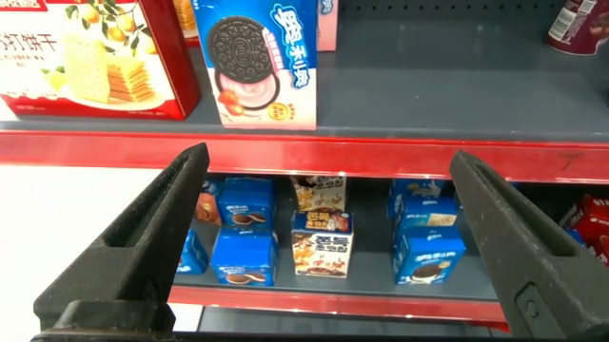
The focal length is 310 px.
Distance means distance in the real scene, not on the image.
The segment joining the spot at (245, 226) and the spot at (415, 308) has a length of 0.382 meters.
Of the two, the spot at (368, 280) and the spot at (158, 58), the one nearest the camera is the spot at (158, 58).
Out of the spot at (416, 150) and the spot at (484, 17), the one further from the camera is the spot at (484, 17).
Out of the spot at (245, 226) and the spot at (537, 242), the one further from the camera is the spot at (245, 226).
